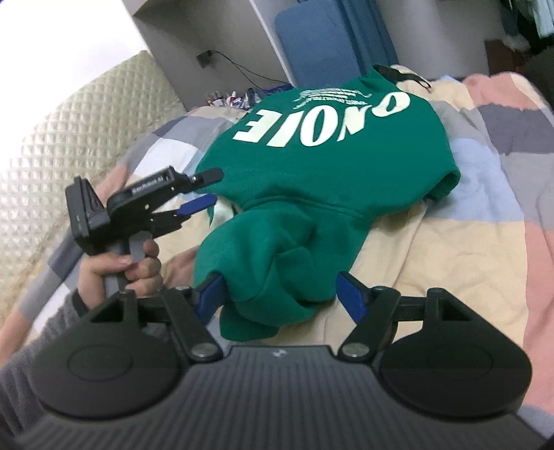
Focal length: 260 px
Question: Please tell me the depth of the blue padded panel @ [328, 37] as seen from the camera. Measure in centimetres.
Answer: The depth is 102.7cm.

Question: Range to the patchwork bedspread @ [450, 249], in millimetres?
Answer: That's 248mm.

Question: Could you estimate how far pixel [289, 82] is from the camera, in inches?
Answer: 51.1in or so.

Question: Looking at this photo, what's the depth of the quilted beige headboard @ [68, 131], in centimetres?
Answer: The quilted beige headboard @ [68, 131] sits about 67.8cm away.

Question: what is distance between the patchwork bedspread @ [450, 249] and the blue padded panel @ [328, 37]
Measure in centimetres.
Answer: Approximately 124.7cm.

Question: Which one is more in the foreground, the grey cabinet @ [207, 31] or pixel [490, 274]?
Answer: Pixel [490, 274] is closest.

